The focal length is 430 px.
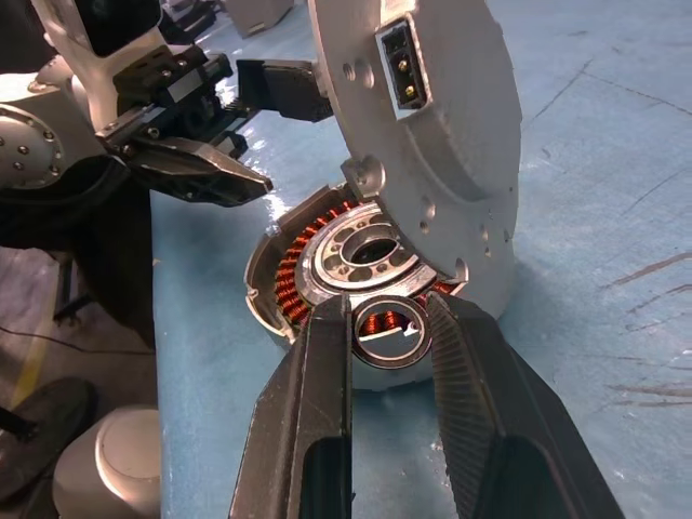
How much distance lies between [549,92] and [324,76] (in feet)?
0.574

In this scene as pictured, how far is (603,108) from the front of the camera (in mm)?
188

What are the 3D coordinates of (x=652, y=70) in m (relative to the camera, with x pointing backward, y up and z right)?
(-0.193, 0.086, 0.140)

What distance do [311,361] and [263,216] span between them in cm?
17.5

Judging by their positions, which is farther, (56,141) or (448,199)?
(56,141)

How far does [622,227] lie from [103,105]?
20.6cm

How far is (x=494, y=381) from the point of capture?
0.066 metres

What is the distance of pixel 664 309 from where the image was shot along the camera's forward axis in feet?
0.381

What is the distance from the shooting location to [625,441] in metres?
0.099

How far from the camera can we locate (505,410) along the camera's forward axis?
0.061 meters

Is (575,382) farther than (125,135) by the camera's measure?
No

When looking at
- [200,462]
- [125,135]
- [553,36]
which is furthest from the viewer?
[553,36]

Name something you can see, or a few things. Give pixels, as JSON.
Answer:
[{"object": "small thin ring", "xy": [391, 330]}]

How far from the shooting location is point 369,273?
0.130 metres

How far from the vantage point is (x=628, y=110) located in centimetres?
18.0

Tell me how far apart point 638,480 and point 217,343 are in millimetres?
144

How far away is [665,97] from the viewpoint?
17.7 centimetres

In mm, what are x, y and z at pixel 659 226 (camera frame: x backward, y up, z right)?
(-135, 11, 100)
